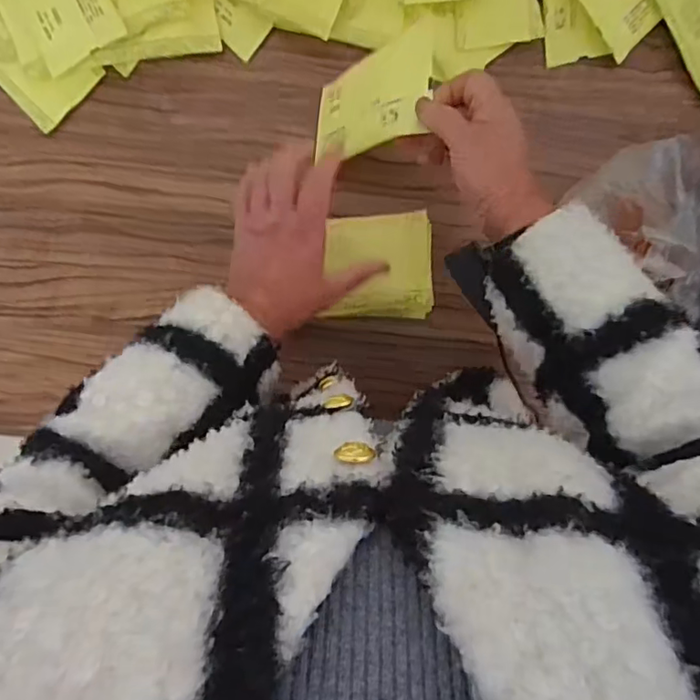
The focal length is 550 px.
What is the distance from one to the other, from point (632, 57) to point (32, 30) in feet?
1.942

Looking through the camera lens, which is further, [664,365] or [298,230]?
[298,230]

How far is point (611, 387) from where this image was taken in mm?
340

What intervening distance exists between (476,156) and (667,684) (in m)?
0.345

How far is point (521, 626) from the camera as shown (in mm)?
175

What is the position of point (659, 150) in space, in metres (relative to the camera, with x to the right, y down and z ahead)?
(0.250, -0.160, 0.445)

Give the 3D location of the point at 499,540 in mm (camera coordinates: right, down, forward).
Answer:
(60, 76, 214)

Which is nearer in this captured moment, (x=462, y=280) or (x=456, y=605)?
(x=456, y=605)

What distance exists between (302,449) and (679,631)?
0.605ft

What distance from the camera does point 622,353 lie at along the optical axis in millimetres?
345

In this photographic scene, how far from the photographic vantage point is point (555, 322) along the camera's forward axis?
0.365 metres

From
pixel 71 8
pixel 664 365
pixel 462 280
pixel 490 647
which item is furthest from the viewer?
pixel 71 8

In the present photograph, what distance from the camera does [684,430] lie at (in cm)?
31.6

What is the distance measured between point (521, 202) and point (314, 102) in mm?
281

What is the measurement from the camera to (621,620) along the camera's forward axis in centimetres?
17.5

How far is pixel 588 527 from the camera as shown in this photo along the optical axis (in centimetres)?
21.2

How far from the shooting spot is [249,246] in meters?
0.452

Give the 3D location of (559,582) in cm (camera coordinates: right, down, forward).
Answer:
(7.5, 8.3, 19.0)

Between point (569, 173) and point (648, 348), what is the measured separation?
0.998 ft

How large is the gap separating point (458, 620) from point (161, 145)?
22.08 inches

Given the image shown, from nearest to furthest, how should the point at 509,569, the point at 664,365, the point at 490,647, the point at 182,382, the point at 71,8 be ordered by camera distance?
the point at 490,647, the point at 509,569, the point at 664,365, the point at 182,382, the point at 71,8

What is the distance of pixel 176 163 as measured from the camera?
0.593 metres

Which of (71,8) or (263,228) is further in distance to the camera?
(71,8)
